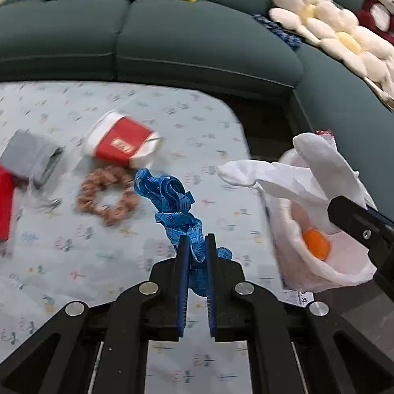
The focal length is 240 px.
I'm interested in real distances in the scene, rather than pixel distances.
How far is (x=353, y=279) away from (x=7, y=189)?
1.601ft

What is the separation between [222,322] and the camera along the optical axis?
67 mm

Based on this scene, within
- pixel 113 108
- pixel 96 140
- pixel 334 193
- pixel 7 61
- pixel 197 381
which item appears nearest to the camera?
pixel 334 193

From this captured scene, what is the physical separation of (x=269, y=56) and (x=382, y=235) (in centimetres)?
85.7

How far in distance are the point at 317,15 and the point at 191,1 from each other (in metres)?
0.722

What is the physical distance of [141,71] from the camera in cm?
70.3

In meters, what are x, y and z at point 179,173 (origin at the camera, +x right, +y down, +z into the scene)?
(-0.023, -0.033, 0.332)

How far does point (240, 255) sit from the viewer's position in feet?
0.981

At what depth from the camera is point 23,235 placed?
231 millimetres

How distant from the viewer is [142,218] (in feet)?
0.945

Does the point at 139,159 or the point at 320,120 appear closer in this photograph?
the point at 139,159

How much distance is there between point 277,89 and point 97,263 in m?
0.867

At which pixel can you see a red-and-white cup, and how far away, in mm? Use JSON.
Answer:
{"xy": [125, 147], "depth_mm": 293}

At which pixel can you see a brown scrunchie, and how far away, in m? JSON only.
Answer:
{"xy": [108, 196], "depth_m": 0.288}

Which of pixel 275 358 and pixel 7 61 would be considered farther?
pixel 7 61

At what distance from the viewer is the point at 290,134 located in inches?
45.49

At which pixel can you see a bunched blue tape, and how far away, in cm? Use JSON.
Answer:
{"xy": [170, 204], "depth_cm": 14.5}

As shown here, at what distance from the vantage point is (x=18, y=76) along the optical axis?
1.923ft

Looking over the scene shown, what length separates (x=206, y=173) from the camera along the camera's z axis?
34.4 cm

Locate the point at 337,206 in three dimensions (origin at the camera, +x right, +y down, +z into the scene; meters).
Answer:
(0.087, 0.008, 0.133)

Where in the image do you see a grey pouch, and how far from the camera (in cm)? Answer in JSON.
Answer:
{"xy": [33, 157], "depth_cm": 25.6}
